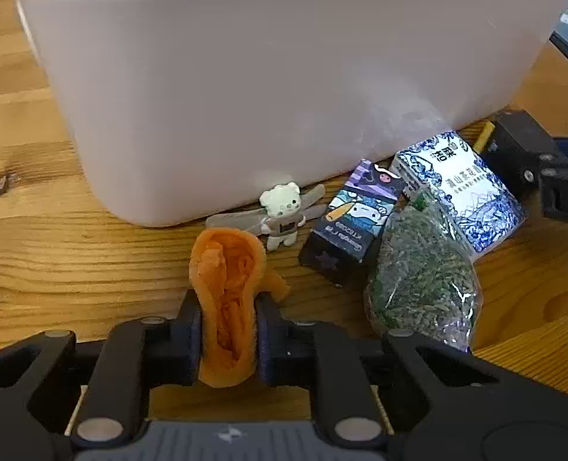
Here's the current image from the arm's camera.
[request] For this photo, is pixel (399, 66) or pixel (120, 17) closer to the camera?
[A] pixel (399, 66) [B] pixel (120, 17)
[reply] B
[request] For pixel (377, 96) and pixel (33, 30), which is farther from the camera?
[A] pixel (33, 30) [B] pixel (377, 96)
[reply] B
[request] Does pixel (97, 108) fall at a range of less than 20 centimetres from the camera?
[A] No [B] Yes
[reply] B
